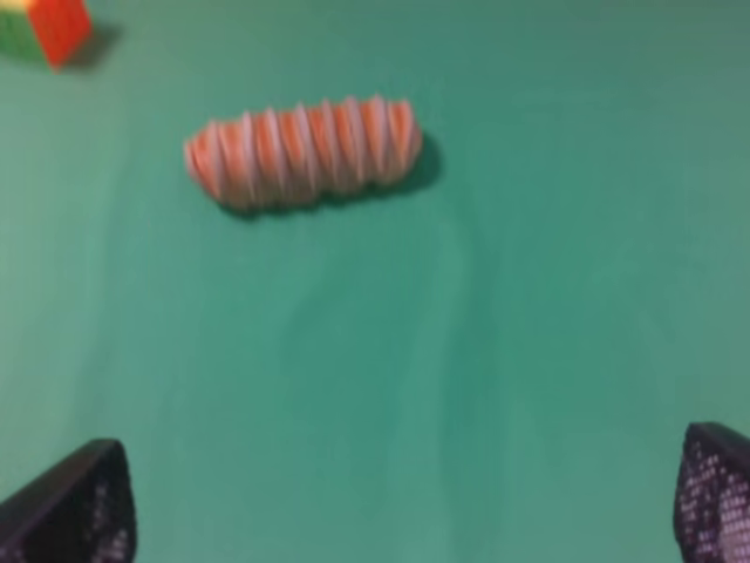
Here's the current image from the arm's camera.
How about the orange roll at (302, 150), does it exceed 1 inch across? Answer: Yes
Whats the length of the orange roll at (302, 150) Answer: 5.6 inches
